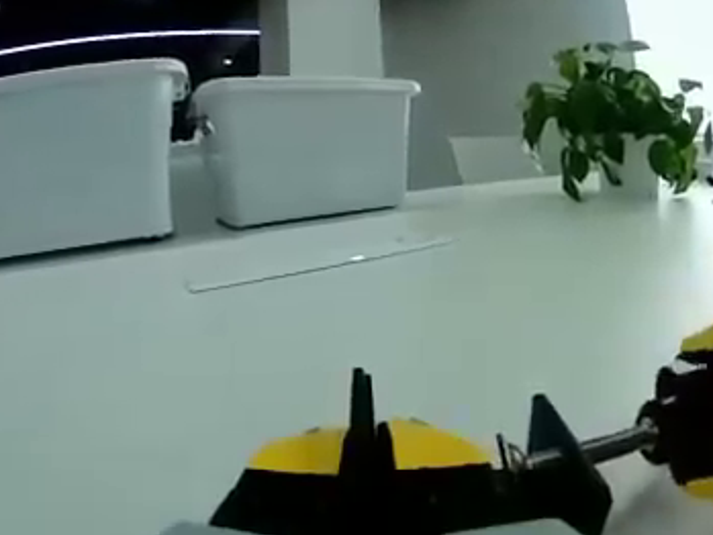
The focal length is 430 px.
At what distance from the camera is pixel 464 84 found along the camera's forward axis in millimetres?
3253

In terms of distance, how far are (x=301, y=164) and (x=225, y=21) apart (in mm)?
4823

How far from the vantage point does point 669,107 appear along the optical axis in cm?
60.7

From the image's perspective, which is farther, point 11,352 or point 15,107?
point 15,107

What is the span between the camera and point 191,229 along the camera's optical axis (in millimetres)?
740

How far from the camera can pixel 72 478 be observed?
0.124 meters

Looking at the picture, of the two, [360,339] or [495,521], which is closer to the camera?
[495,521]

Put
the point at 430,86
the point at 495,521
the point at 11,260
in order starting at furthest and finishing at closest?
the point at 430,86 → the point at 11,260 → the point at 495,521

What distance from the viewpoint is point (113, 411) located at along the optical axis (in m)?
0.175

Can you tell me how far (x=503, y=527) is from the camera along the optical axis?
0.059 m

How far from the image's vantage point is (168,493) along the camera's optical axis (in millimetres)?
127

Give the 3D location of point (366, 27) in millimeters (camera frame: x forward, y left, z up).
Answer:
(2834, -67, 1760)

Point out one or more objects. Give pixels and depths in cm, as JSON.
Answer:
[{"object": "fixture", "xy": [697, 421], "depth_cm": 8.3}]

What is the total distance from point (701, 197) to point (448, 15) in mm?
3273

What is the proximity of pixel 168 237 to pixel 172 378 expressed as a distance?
517 millimetres

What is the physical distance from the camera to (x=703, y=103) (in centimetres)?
160.7

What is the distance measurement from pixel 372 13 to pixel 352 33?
0.877ft

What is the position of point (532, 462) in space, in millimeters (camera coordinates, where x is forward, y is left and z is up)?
(93, -42, -49)
